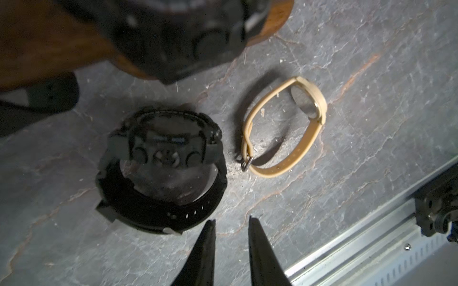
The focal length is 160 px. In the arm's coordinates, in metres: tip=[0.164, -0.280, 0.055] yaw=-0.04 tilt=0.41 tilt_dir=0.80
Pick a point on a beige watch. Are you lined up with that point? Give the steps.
Beige watch: at (285, 129)
Spot straight below the gripper: (216, 193)
Offset right in the image ≈ 0.063 m
Offset up in the image ≈ 0.050 m
Image right, in the arm's axes = (cos(yaw), sin(yaw)) = (cos(-0.04), sin(-0.04)) = (0.999, -0.040)
Image up, in the arm's axes = (-sin(yaw), cos(yaw)) = (0.040, 0.999)
Move = offset right × image right + offset up × image up = 0.063 × (0.999, -0.040) + 0.050 × (0.040, 0.999) = (0.065, 0.047) m
New position = tip + move = (0.164, -0.280) + (0.065, 0.047) = (0.229, -0.233) m
Distance to move = √(0.065² + 0.047²) = 0.080 m
Lined up (within 0.02 m)? 0.080 ≥ 0.02, so no
